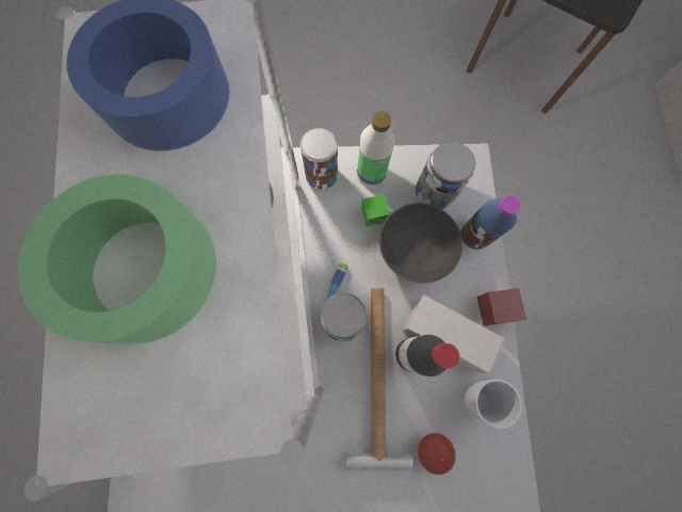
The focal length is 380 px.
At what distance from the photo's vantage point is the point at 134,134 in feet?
0.971

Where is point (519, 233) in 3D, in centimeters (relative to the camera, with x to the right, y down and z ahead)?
(72.7, -9.3, 154.4)

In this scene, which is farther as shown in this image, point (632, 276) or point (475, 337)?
point (632, 276)

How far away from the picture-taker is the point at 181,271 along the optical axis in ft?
0.799

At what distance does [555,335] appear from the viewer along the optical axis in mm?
1444

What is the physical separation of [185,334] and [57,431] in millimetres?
106

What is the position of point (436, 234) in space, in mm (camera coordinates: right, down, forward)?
(185, -42, 736)

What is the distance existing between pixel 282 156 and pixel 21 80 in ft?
5.979

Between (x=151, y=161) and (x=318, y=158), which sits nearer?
(x=151, y=161)

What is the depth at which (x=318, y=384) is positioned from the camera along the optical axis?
0.671m

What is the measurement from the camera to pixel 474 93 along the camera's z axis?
5.597 ft

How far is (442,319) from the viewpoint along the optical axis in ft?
2.142

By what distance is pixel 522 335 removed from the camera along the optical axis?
1.442m

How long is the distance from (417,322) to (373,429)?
194 mm

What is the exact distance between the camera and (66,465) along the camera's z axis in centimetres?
25.8

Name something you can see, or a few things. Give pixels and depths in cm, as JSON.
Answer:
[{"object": "bottle", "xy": [375, 150], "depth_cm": 63.8}, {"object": "cube", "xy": [374, 210], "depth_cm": 71.5}]

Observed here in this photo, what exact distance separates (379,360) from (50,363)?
490 millimetres

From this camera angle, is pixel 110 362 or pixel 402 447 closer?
pixel 110 362
